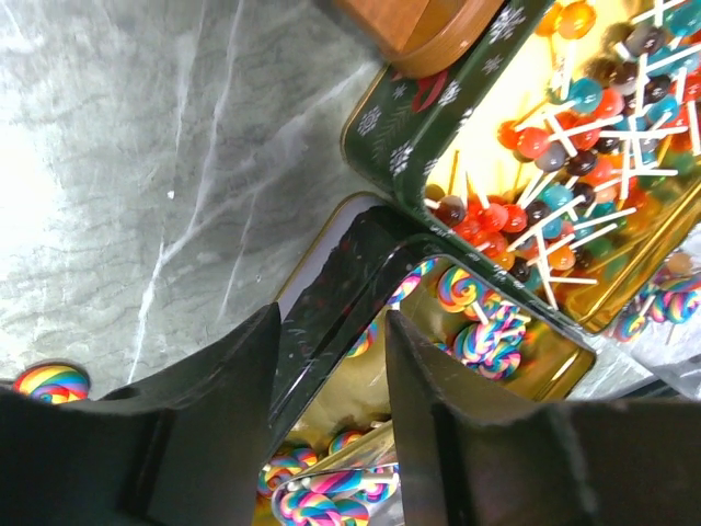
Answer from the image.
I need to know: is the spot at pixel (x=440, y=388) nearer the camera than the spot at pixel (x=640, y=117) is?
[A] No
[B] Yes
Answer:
[B]
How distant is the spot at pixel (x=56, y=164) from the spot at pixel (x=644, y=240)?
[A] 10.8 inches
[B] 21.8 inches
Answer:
[A]
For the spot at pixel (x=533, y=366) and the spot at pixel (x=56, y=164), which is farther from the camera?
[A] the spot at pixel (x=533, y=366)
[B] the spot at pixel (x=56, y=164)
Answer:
[A]
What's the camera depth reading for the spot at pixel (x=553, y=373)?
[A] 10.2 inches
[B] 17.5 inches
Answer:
[A]
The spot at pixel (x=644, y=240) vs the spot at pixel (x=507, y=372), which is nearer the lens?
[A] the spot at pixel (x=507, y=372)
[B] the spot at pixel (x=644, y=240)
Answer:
[B]
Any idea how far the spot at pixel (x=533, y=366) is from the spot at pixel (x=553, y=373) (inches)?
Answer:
0.5 inches.
